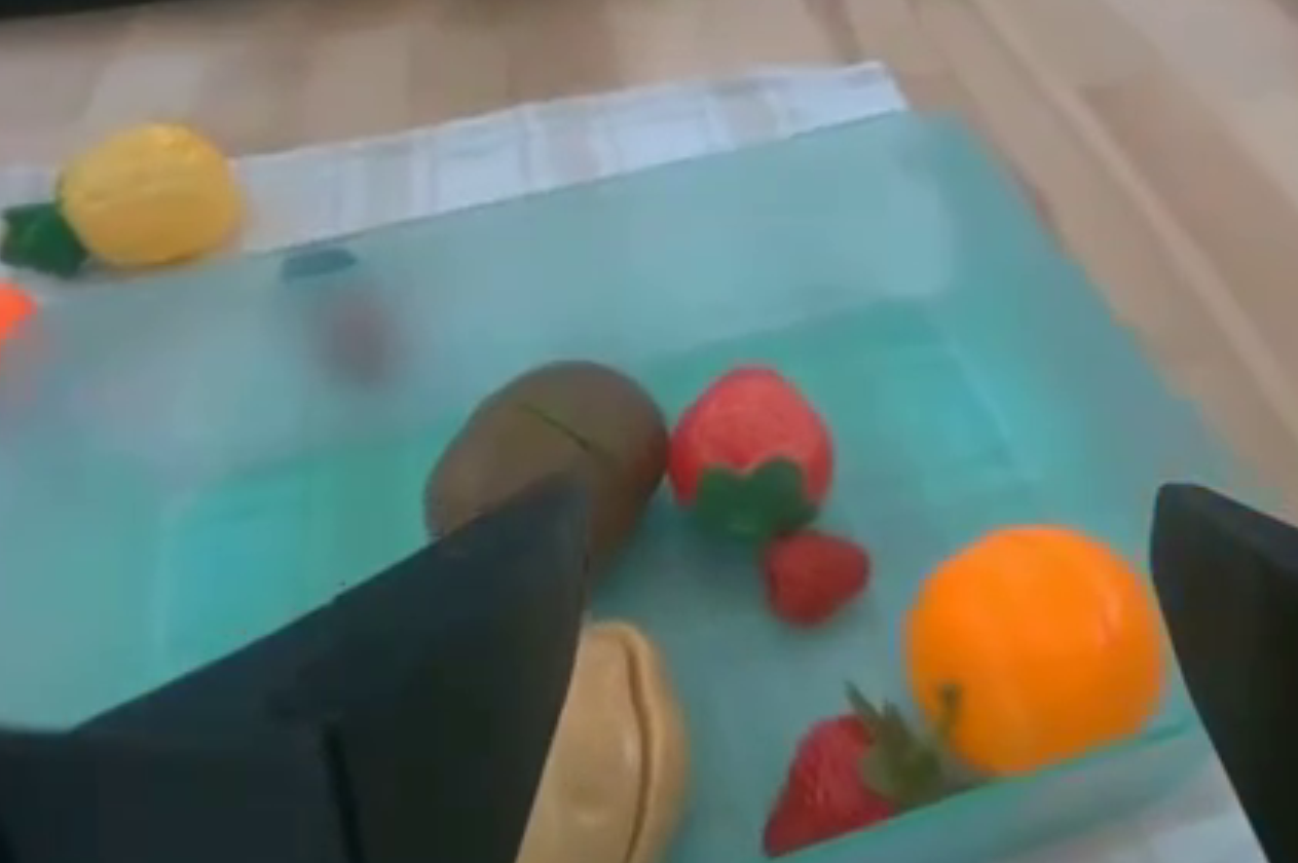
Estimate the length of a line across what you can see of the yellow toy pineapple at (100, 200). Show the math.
Actual size ≈ 7.6 cm
Edges: (8, 210), (238, 186)
Size in pixels = √((238 - 8)² + (210 - 186)²) = 231 px
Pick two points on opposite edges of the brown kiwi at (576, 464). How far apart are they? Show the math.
Actual size ≈ 5.1 cm
Edges: (458, 435), (659, 485)
Size in pixels = √((659 - 458)² + (485 - 435)²) = 207 px
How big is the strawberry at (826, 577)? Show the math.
Actual size ≈ 2.6 cm
Edges: (766, 577), (867, 577)
Size in pixels = 867 - 766 = 101 px
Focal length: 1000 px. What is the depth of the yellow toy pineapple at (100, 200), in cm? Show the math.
Distance = focal length · actual size / size in pixels = 1000 · 7.6 / 231 = 32.9 cm
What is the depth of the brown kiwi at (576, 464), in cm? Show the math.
Distance = focal length · actual size / size in pixels = 1000 · 5.1 / 207 = 24.6 cm
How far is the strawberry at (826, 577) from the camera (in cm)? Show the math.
Distance = focal length · actual size / size in pixels = 1000 · 2.6 / 101 = 25.7 cm
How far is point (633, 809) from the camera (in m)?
0.199
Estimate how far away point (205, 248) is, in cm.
35.6
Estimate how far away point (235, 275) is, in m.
0.271
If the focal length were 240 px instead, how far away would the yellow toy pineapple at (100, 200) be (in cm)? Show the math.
Distance = focal length · actual size / size in pixels = 240 · 7.6 / 231 = 7.9 cm
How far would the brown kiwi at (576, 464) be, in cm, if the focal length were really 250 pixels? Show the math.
Distance = focal length · actual size / size in pixels = 250 · 5.1 / 207 = 6.2 cm
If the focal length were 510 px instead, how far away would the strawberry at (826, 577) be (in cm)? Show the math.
Distance = focal length · actual size / size in pixels = 510 · 2.6 / 101 = 13.1 cm
